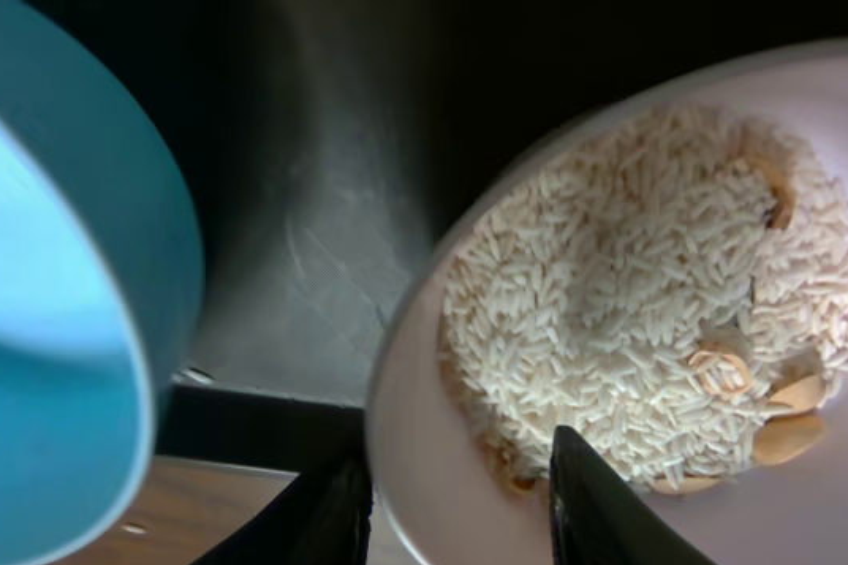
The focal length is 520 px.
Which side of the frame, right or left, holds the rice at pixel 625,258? Right
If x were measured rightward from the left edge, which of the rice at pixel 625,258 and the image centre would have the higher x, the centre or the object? The object
